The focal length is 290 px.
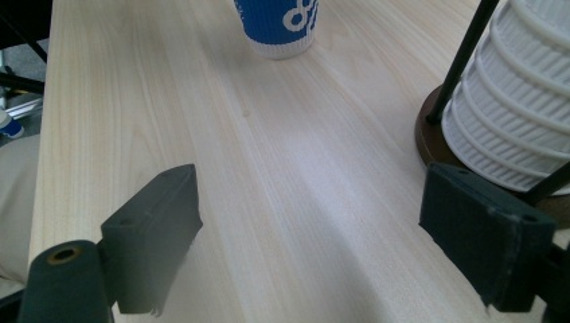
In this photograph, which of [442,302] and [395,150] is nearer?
[442,302]

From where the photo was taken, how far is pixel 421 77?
0.707ft

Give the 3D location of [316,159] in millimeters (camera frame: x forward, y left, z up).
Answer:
(186, -20, 1)

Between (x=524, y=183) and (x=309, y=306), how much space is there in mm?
120

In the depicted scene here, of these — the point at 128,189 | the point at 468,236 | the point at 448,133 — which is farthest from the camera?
the point at 128,189

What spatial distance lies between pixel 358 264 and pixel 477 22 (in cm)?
12.4

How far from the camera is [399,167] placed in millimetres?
177

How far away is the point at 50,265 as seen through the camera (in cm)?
5.5

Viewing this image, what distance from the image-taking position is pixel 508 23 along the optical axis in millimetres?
114

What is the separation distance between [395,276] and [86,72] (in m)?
0.289

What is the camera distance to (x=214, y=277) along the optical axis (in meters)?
0.153

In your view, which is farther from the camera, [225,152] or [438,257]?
[225,152]

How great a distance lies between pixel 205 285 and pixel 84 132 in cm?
15.2

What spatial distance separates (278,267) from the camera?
152 mm

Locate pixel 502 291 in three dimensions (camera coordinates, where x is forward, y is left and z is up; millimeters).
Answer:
(69, -52, -31)

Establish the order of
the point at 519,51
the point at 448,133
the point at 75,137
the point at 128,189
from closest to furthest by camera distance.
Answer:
the point at 519,51 < the point at 448,133 < the point at 128,189 < the point at 75,137

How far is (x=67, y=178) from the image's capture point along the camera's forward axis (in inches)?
7.66

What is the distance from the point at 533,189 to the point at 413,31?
16.5 cm

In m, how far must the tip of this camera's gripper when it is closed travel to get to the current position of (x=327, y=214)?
0.060

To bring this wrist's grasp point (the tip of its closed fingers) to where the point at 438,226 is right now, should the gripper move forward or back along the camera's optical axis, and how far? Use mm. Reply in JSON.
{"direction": "back", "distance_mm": 21}

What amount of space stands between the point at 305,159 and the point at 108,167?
0.134 meters

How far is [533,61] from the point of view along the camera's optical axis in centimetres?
10.7

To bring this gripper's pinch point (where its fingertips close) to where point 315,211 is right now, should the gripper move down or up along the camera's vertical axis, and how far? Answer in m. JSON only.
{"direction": "down", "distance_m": 0.023}

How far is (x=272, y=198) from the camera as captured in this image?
174 mm

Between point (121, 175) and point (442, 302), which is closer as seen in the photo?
point (442, 302)

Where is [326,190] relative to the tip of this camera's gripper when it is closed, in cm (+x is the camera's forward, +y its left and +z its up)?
(6.1, -1.6, -1.1)

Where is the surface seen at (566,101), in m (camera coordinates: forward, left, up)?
(0.106, -0.103, 0.022)
